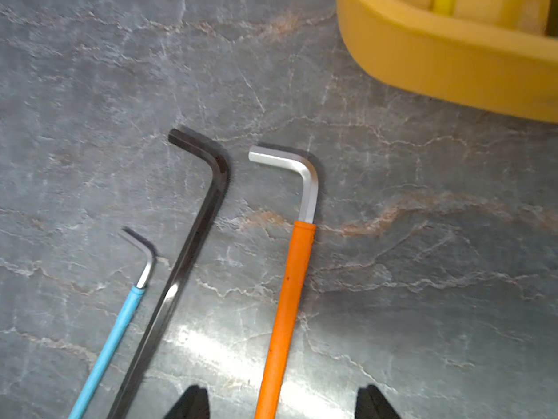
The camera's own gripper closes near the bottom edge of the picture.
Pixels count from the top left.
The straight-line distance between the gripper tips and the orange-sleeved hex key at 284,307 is 6.2 cm.
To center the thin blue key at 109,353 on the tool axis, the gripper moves 9.9 cm left and 4.7 cm down.
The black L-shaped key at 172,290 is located 9.7 cm from the end effector's fingertips.
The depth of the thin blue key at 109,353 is 17.5 cm.
